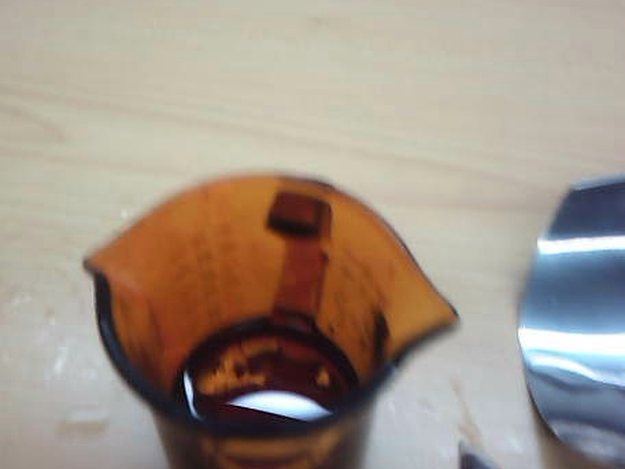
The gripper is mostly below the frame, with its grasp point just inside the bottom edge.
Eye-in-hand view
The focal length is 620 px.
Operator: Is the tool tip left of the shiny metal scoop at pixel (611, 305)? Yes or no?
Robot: Yes
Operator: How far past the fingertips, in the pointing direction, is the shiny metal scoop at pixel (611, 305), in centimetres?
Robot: 7.5 centimetres
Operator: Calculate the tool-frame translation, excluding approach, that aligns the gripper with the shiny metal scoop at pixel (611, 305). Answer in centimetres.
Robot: Right 10.1 centimetres, down 2.7 centimetres
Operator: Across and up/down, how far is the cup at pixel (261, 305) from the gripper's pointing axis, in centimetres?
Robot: Right 0.5 centimetres, down 2.2 centimetres
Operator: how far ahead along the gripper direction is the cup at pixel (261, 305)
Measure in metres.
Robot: 0.067 metres
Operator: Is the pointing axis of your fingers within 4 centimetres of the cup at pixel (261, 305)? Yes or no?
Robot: Yes
